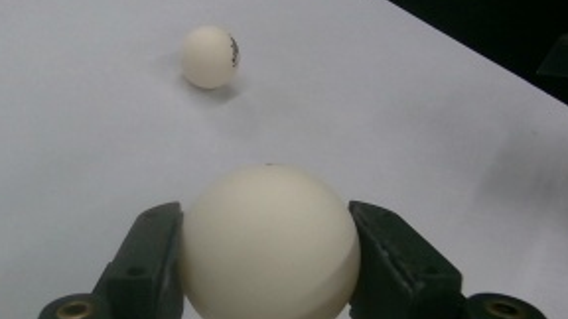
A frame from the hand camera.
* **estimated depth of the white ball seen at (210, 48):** 0.268 meters
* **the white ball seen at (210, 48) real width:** 0.035 meters
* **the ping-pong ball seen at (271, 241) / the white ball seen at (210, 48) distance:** 0.227 meters
